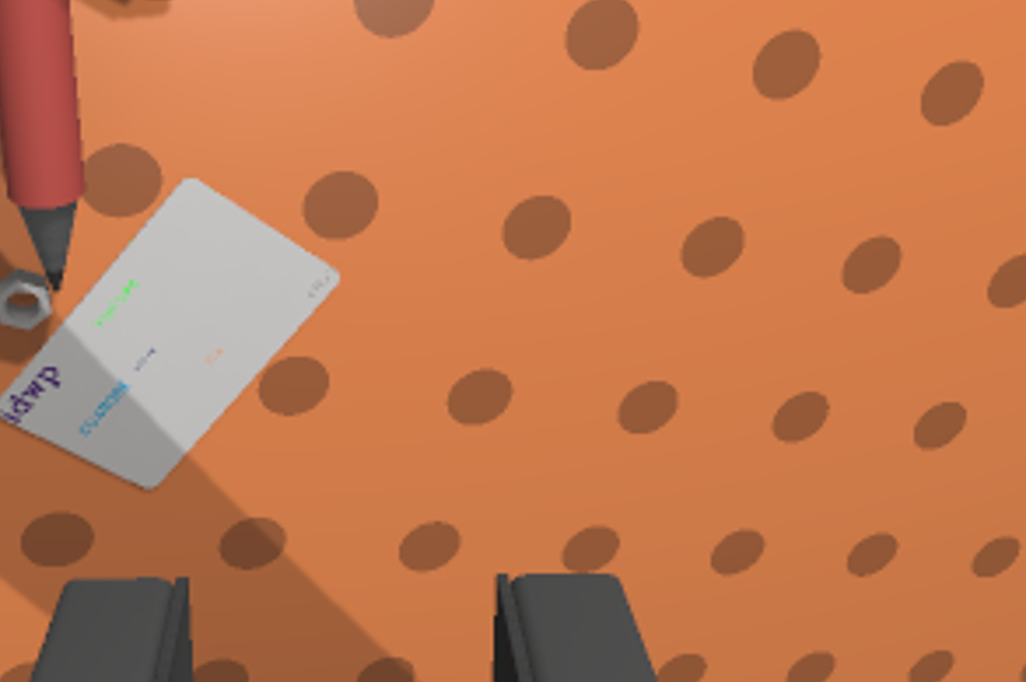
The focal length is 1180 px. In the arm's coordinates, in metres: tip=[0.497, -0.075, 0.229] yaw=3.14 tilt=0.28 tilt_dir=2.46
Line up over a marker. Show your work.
Marker: pixel (29, 40)
Where the gripper would land: (169, 45)
Error right in the picture ≈ -0.031 m
Error up in the picture ≈ 0.011 m
Picture right, in the arm's axes = (cos(yaw), sin(yaw)) = (cos(3.14), sin(3.14)) = (-1.000, 0.002)
Picture up, in the arm's axes = (-sin(yaw), cos(yaw)) = (-0.002, -1.000)
Move = error right · picture right + error up · picture up = -0.031 · (-1.000, 0.002) + 0.011 · (-0.002, -1.000) = (0.031, -0.011) m
New position = tip + move = (0.497, -0.075) + (0.031, -0.011) = (0.528, -0.086) m
Distance to move = √(0.031² + (-0.011)²) = 0.033 m
Lined up before moving (within 0.02 m)? 0.033 ≥ 0.02, so no
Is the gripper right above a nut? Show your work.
Nut: pixel (29, 313)
Where the gripper would land: (169, 45)
Error right in the picture ≈ -0.041 m
Error up in the picture ≈ -0.067 m
Picture right, in the arm's axes = (cos(yaw), sin(yaw)) = (cos(3.14), sin(3.14)) = (-1.000, 0.002)
Picture up, in the arm's axes = (-sin(yaw), cos(yaw)) = (-0.002, -1.000)
Move = error right · picture right + error up · picture up = -0.041 · (-1.000, 0.002) + (-0.067) · (-0.002, -1.000) = (0.041, 0.067) m
New position = tip + move = (0.497, -0.075) + (0.041, 0.067) = (0.538, -0.008) m
Distance to move = √(0.041² + 0.067²) = 0.079 m
Lined up (within 0.02 m)? 0.079 ≥ 0.02, so no
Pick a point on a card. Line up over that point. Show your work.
Card: pixel (169, 337)
Where the gripper would land: (169, 45)
Error right in the picture ≈ -0.006 m
Error up in the picture ≈ -0.083 m
Picture right, in the arm's axes = (cos(yaw), sin(yaw)) = (cos(3.14), sin(3.14)) = (-1.000, 0.002)
Picture up, in the arm's axes = (-sin(yaw), cos(yaw)) = (-0.002, -1.000)
Move = error right · picture right + error up · picture up = -0.006 · (-1.000, 0.002) + (-0.083) · (-0.002, -1.000) = (0.006, 0.083) m
New position = tip + move = (0.497, -0.075) + (0.006, 0.083) = (0.503, 0.008) m
Distance to move = √(0.006² + 0.083²) = 0.083 m
Lined up before moving (within 0.02 m)? 0.083 ≥ 0.02, so no
